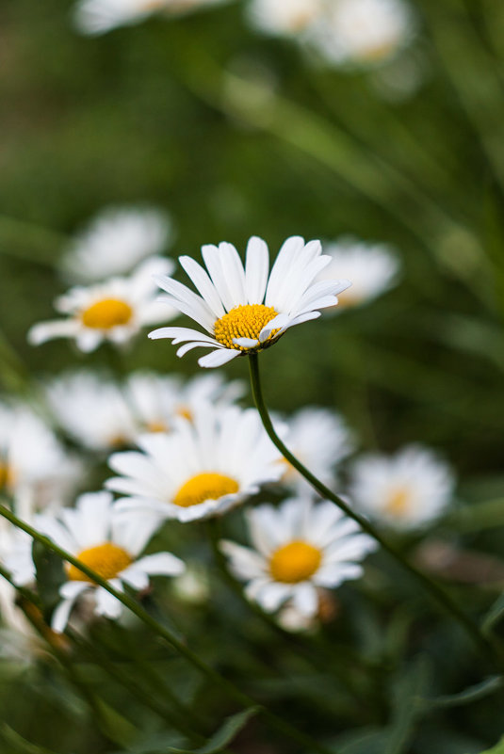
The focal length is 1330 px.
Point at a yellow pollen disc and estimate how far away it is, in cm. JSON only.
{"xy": [244, 324], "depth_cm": 34.3}
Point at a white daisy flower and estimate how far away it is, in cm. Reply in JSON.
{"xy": [247, 296], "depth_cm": 36.0}
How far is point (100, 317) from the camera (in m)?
0.44
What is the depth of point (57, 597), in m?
0.36
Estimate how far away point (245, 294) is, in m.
0.36
